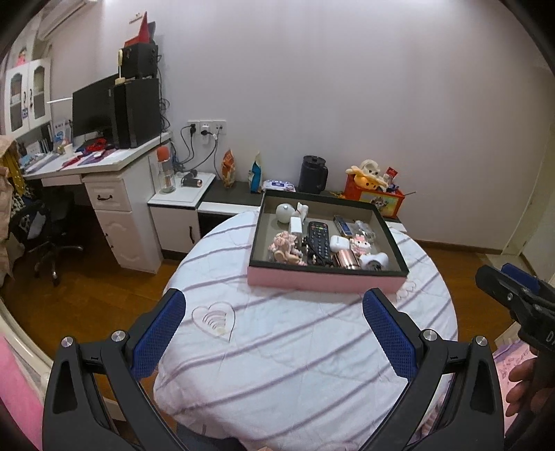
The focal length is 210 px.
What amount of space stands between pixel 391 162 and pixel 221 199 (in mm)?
1097

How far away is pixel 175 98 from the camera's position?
1034 mm

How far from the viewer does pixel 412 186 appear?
4.200 ft

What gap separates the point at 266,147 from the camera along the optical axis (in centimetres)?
121.6

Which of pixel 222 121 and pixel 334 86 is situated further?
pixel 222 121

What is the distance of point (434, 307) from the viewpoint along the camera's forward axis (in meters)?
0.314

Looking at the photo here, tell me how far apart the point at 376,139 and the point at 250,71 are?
33.39 inches

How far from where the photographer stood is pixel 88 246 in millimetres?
1259

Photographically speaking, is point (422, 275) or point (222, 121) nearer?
point (422, 275)

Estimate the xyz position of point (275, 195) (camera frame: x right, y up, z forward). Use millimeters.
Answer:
(7, 78, 507)

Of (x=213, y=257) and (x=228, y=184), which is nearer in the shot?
(x=213, y=257)

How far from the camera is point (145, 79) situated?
77.5 cm

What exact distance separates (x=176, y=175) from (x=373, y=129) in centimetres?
126.7

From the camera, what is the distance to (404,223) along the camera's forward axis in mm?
1475

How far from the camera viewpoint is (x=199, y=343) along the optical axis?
0.254m

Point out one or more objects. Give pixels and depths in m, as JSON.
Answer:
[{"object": "black remote", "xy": [318, 239], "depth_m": 0.429}, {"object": "black kettle", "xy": [312, 173], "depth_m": 1.145}, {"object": "orange toy box", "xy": [375, 196], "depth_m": 1.100}, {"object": "pink-sided tray", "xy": [323, 282], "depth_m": 0.335}, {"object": "striped white cloth", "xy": [295, 354], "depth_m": 0.256}, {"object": "pink figurine", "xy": [285, 248], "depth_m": 0.355}]

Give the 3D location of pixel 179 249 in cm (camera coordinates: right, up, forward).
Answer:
(-57.5, -13.2, 123.3)

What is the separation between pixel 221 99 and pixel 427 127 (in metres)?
1.315
